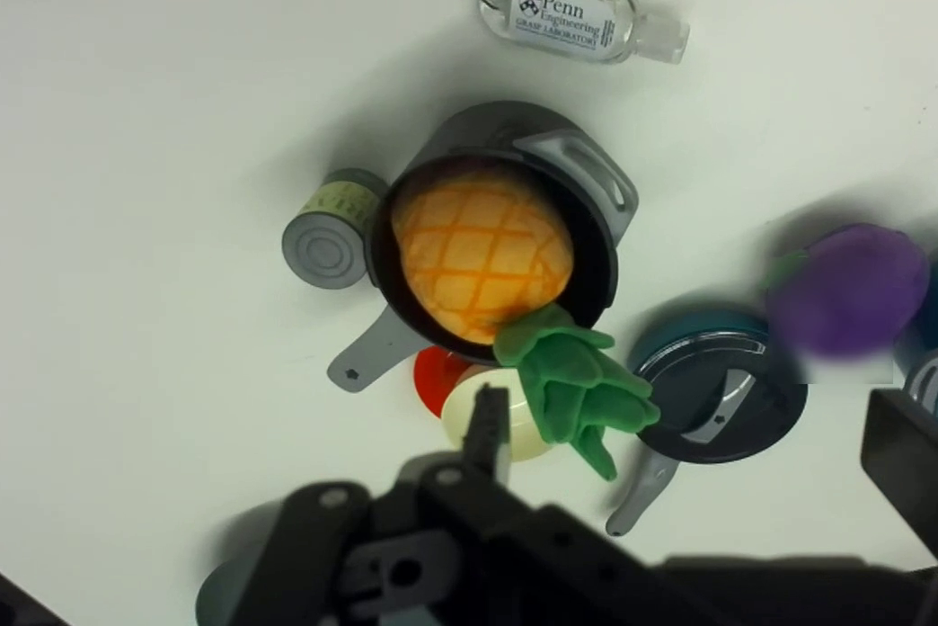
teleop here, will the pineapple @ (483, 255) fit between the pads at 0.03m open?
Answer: nope
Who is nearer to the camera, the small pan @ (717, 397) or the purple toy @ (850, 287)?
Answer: the purple toy
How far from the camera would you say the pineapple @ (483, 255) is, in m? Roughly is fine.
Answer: 0.28m
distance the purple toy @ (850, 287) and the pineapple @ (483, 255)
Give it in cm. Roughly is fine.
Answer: 19cm
